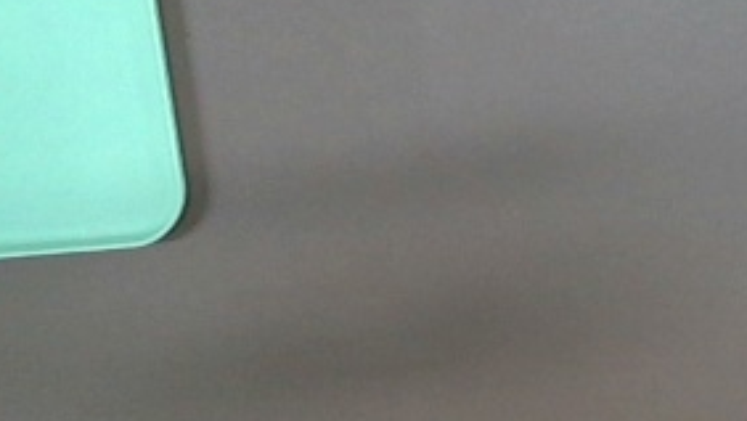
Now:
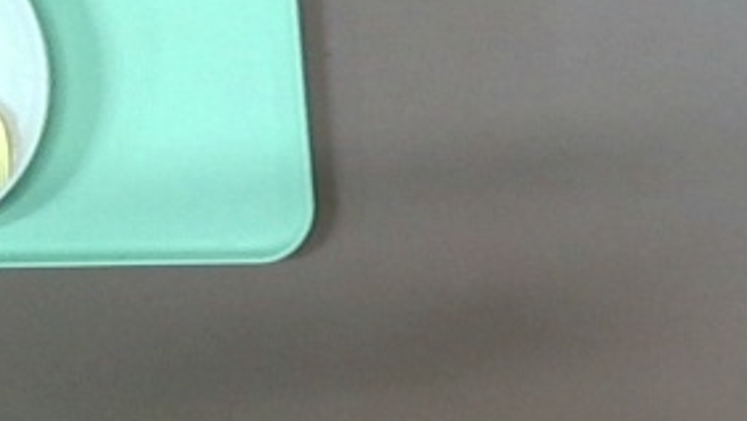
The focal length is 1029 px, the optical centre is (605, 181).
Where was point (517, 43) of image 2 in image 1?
[378, 14]
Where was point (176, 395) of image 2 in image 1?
[57, 389]
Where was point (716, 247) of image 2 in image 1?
[588, 206]
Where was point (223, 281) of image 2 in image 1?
[97, 270]
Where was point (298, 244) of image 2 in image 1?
[170, 227]
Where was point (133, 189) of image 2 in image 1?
out of view
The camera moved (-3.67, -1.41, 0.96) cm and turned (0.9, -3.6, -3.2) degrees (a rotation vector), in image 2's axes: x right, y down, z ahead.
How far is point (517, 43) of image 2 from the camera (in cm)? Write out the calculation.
In image 1: (378, 14)
Lens distortion: small
Without the rotation = (378, 14) rotated by (-0.9, 3.6, 3.2) degrees = (454, 22)
Parallax in x = 454 - 517 = -63 px
Pixels from centre = 454 - 605 = -151 px
Depth = (focal length · move right - pixels from centre · move ahead) / parallax = (1029 · (-3.67) - (-151) · 0.96) / (-63) = (-3776.43 - (-144.96)) / (-63) = -3631.47 / (-63) = 57.6 cm
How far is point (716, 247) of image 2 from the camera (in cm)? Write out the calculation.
In image 1: (588, 206)
Lens distortion: small
Without the rotation = (588, 206) rotated by (-0.9, 3.6, 3.2) degrees = (651, 223)
Parallax in x = 651 - 716 = -65 px
Pixels from centre = 651 - 605 = 46 px
Depth = (focal length · move right - pixels from centre · move ahead) / parallax = (1029 · (-3.67) - 46 · 0.96) / (-65) = (-3776.43 - 44.16) / (-65) = -3820.59 / (-65) = 58.8 cm
